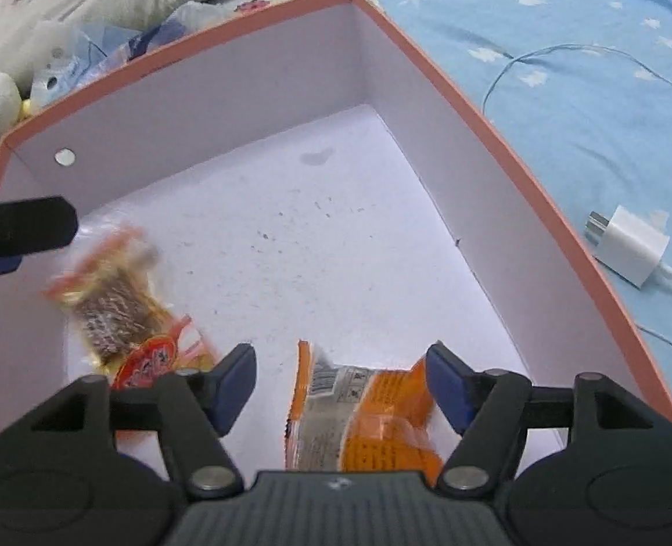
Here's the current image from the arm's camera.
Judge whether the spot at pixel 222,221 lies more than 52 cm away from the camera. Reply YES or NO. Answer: NO
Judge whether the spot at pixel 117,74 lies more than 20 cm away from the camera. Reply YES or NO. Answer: YES
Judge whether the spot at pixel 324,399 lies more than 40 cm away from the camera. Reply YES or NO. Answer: NO
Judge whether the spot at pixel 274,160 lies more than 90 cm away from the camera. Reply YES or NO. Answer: NO
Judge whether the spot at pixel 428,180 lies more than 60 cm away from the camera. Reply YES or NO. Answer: NO
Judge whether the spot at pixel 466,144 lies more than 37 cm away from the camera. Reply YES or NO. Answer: NO
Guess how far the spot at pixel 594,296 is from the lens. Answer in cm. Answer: 13.4 cm
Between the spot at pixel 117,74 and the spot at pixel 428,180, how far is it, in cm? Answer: 24.5 cm
